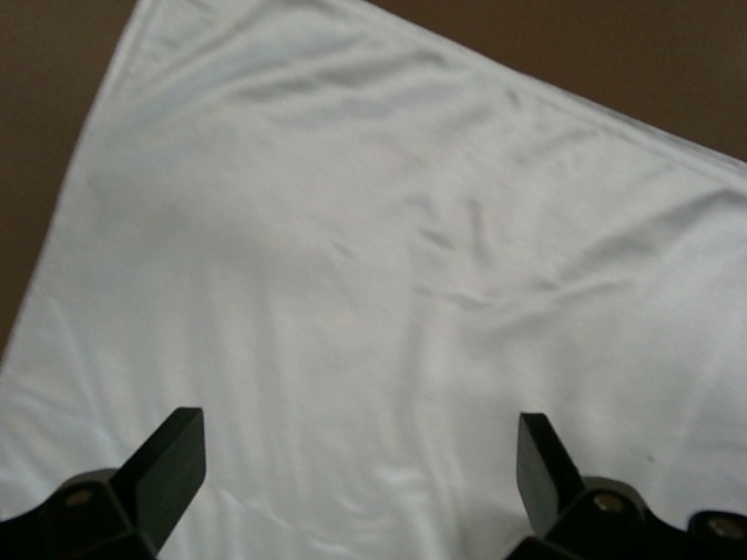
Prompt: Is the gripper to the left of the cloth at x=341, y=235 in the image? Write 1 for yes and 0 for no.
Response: 0

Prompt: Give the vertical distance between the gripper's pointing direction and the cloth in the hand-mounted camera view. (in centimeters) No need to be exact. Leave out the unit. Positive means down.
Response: -4

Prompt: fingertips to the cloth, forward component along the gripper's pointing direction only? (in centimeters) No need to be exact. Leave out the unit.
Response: 20

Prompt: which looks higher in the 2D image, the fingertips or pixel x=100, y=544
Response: the fingertips

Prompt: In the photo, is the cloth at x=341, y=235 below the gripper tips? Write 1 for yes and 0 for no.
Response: 0

